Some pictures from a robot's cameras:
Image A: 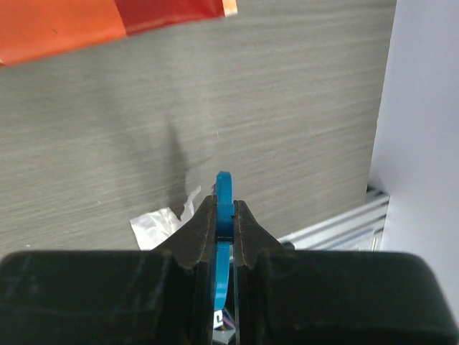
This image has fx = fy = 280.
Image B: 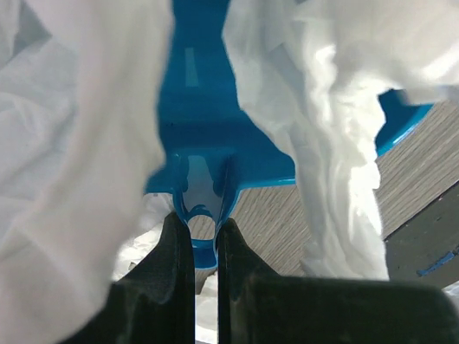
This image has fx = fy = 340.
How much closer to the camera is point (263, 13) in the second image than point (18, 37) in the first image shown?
12.0 centimetres
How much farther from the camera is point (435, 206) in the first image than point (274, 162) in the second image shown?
30.9 centimetres
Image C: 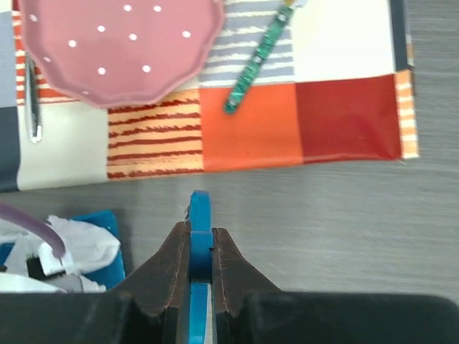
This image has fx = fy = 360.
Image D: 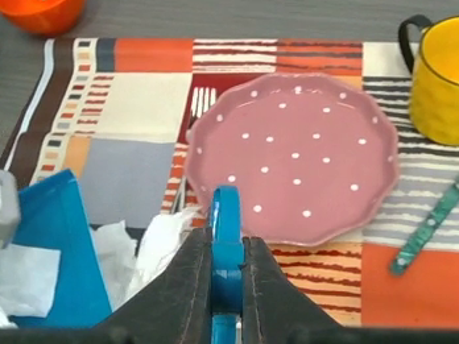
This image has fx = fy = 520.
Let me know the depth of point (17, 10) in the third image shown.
35.9 centimetres
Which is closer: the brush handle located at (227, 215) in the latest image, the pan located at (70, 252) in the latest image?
the brush handle
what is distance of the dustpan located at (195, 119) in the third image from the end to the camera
11.3 centimetres
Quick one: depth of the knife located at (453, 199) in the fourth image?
44.2 centimetres
